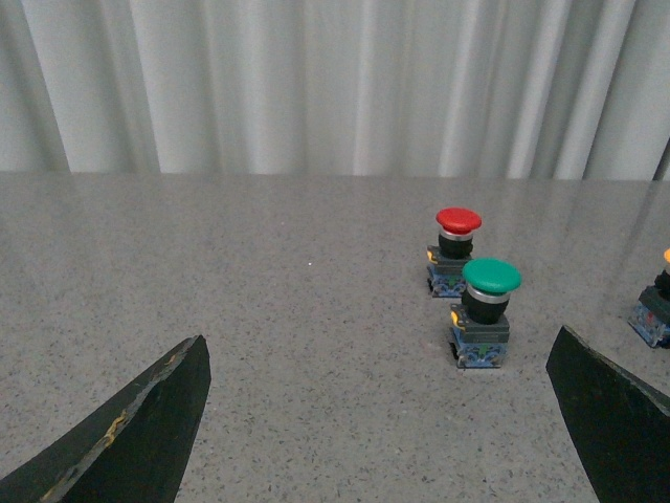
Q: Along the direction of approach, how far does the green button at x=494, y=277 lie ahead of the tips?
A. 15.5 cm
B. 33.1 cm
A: A
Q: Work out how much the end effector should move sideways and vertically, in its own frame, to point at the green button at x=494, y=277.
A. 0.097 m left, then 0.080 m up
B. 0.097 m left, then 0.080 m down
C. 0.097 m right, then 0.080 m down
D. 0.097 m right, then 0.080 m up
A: C
